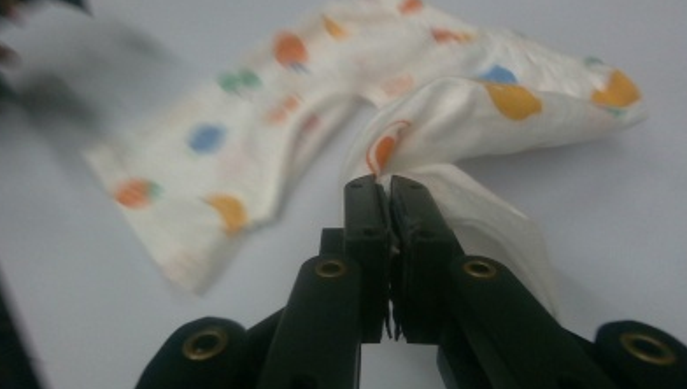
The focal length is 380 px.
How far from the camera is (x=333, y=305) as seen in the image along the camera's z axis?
63 mm

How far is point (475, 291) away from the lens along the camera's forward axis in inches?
2.55

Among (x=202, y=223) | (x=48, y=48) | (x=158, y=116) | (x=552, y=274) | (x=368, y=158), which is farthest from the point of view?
(x=48, y=48)

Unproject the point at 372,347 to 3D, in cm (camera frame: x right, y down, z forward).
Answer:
(1.4, 7.2, 17.9)

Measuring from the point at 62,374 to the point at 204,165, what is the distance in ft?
0.453

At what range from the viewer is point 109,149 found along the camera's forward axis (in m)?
0.284

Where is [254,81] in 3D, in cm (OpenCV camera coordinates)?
(-6.9, -8.8, 29.5)

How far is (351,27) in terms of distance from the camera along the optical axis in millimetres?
301

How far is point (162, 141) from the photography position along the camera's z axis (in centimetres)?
27.8

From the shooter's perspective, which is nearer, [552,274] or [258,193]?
[552,274]

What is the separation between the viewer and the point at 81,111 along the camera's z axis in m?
0.315

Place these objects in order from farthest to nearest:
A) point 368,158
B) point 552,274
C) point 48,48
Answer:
point 48,48 → point 552,274 → point 368,158

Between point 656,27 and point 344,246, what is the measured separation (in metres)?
0.303

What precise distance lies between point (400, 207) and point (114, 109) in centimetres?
30.5

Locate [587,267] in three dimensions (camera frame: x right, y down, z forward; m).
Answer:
(0.117, 0.035, 0.181)

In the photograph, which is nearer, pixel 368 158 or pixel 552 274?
pixel 368 158

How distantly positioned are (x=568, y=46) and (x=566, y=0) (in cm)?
5.4

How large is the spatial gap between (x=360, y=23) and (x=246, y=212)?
0.179 metres

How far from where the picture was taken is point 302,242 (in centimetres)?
21.5

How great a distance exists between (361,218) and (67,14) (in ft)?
1.609

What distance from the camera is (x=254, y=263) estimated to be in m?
0.213

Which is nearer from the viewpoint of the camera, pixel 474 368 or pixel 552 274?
pixel 474 368

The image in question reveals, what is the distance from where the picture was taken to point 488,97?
155 mm
